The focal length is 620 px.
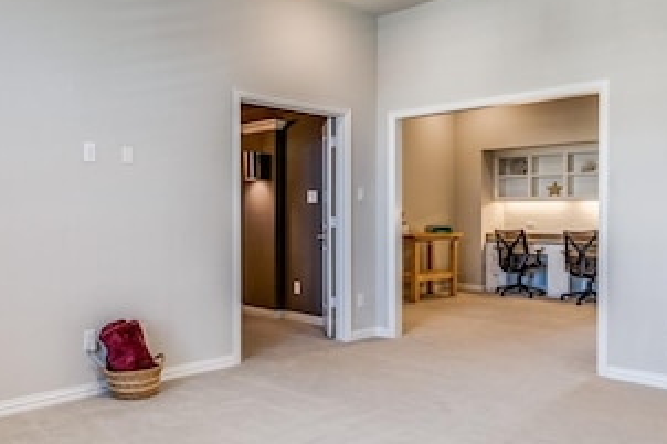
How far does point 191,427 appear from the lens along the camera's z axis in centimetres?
323

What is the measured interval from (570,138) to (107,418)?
24.3 ft

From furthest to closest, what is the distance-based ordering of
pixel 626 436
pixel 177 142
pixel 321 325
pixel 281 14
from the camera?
pixel 321 325 → pixel 281 14 → pixel 177 142 → pixel 626 436

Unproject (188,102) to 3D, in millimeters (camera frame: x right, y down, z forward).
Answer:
(-1021, -824, 4222)

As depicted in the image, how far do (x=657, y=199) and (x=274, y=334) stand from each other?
129 inches

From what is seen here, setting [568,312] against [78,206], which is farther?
[568,312]

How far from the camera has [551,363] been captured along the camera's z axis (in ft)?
15.9

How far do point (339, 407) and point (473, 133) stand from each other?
668 cm

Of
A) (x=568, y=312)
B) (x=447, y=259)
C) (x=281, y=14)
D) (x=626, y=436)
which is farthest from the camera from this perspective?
(x=447, y=259)

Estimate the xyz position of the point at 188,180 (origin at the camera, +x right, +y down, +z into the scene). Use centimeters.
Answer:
(-103, -29, 424)

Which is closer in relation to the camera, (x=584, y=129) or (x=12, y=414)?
(x=12, y=414)

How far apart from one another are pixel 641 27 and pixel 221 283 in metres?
3.36

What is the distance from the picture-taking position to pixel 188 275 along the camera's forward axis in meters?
4.26

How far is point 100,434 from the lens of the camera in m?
3.09

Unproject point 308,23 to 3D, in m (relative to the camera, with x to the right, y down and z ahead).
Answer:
(-0.24, -1.64, 5.14)

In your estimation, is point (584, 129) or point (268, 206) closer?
point (268, 206)

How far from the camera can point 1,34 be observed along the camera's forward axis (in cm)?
329

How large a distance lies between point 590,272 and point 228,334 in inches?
206

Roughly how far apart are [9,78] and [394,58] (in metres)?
3.40

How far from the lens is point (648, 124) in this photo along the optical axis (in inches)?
172

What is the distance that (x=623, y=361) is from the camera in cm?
445

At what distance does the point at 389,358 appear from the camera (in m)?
4.87

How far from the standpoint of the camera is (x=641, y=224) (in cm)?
439
